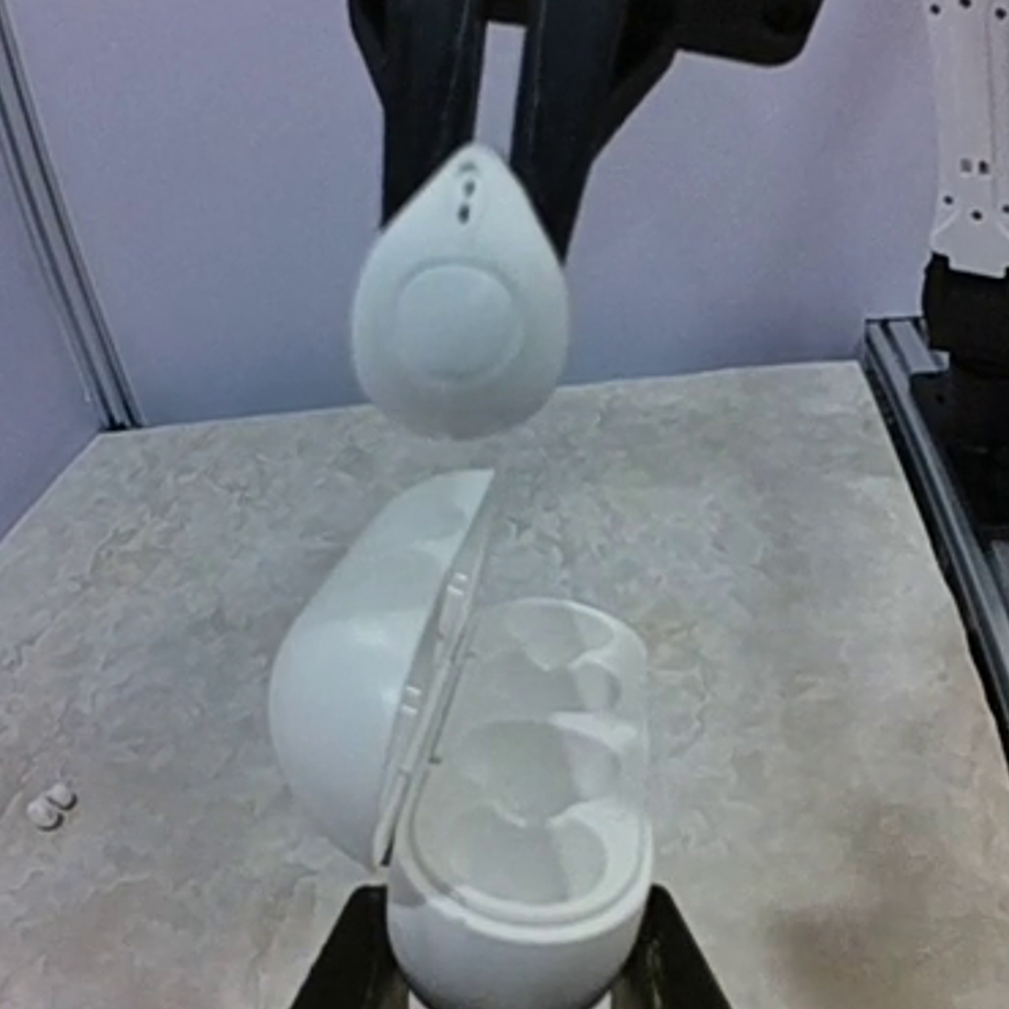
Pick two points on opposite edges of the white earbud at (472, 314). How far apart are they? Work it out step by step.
Real size ≈ 1.7 cm
Edge pixels: (384, 226), (550, 392)
Size in the image = sqrt((550 - 384)^2 + (392 - 226)^2) = 235 px
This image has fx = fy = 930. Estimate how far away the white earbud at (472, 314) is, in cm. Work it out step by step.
Depth = focal length * real size / size in the image = 930 * 1.7 / 235 = 6.7 cm
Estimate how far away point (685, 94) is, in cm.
67.8
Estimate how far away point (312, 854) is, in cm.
39.2
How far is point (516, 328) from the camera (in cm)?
6.4
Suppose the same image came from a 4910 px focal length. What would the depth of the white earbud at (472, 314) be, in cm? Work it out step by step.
Depth = focal length * real size / size in the image = 4910 * 1.7 / 235 = 35.5 cm
